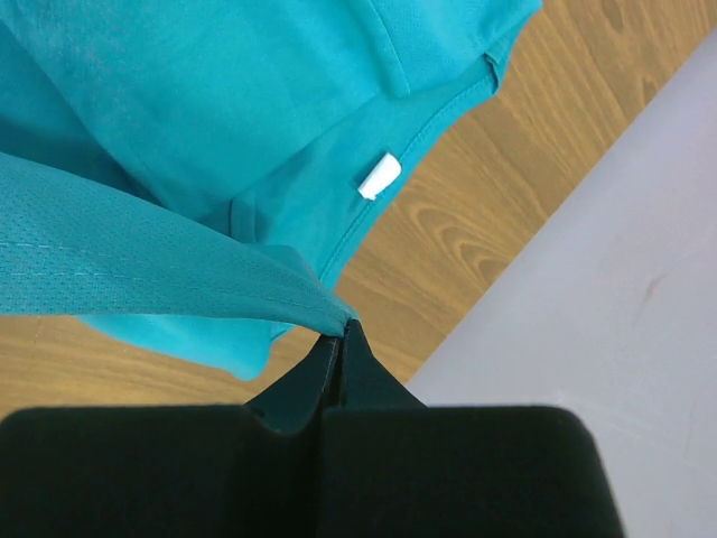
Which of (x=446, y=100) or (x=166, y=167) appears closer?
(x=166, y=167)

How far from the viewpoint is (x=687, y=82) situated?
332 millimetres

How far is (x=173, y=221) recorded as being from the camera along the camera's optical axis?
132mm

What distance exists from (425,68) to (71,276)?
0.578 ft

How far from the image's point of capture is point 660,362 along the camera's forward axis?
0.952ft

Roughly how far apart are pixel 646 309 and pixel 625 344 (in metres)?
0.029

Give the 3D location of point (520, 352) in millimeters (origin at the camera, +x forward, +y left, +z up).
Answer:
(354, -128, -65)

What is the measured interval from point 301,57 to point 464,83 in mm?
95

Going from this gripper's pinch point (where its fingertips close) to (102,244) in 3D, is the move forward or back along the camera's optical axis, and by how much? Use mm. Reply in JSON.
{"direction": "back", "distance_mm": 36}

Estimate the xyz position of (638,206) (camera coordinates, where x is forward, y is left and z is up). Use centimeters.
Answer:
(33.8, -21.5, 5.0)

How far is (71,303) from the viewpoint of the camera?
10.6 centimetres

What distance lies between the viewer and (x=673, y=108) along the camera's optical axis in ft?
1.108

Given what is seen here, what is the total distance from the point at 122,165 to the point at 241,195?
5.2cm

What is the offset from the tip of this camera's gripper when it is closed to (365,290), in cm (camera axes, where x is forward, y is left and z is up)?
(13.5, -0.9, 0.7)

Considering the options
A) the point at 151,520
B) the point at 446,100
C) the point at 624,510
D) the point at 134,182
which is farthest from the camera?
the point at 624,510

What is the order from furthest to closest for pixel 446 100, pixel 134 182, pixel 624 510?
pixel 624 510
pixel 446 100
pixel 134 182

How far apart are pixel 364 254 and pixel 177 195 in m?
0.113

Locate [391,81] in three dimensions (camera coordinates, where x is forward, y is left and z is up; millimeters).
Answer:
(211, -14, 91)

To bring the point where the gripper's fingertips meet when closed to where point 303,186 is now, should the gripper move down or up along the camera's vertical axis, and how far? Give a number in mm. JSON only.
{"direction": "up", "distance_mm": 63}

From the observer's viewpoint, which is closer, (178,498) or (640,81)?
(178,498)

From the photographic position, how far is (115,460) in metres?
0.032

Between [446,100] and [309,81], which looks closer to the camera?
[309,81]

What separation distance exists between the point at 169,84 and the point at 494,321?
0.290m

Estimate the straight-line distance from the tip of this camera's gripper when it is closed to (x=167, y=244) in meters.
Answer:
0.061

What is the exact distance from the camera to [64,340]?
0.692ft

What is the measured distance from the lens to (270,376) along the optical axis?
11.22 inches

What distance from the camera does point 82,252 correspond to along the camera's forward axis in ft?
0.360
